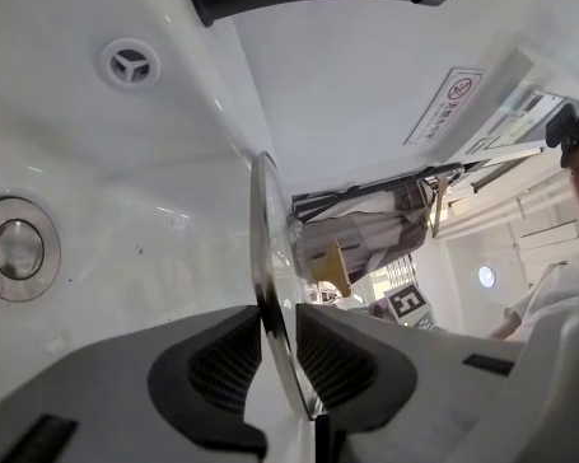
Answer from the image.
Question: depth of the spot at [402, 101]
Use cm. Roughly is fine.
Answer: 30 centimetres.

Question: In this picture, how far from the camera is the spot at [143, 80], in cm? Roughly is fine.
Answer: 6 centimetres.

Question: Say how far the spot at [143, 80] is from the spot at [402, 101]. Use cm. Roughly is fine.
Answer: 42 centimetres.

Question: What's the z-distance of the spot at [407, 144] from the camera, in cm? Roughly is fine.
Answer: 46 centimetres.

